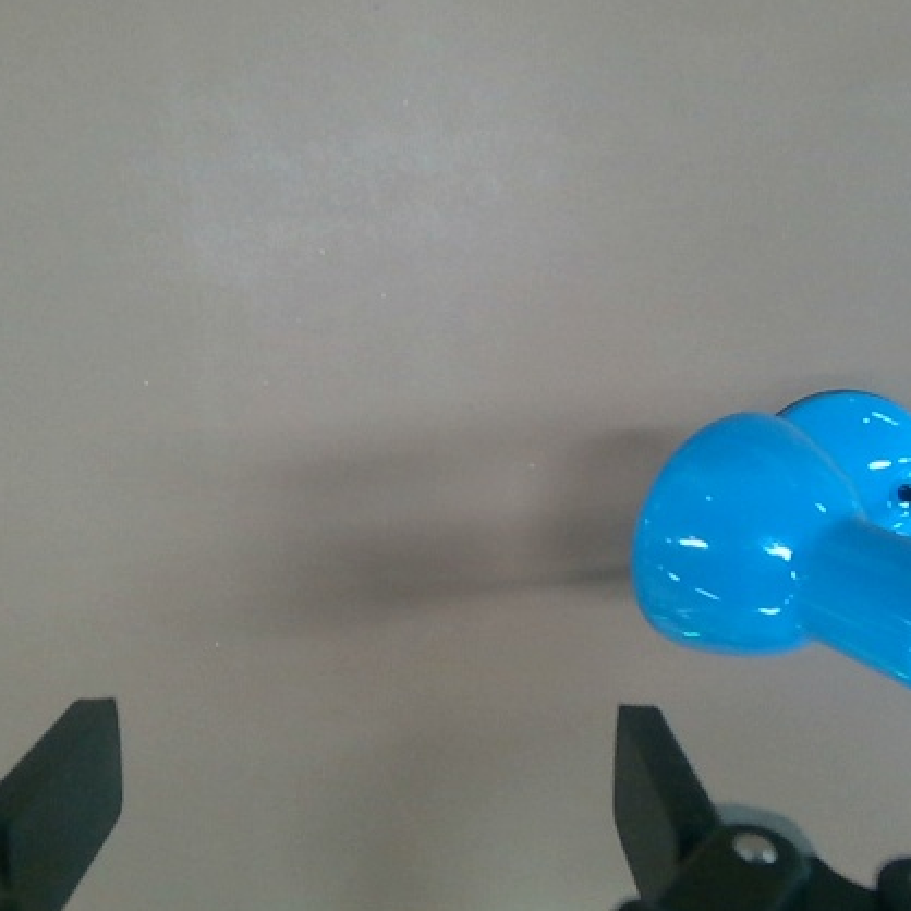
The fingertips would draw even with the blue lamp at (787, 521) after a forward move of 177 mm.
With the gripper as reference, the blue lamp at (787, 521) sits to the right.
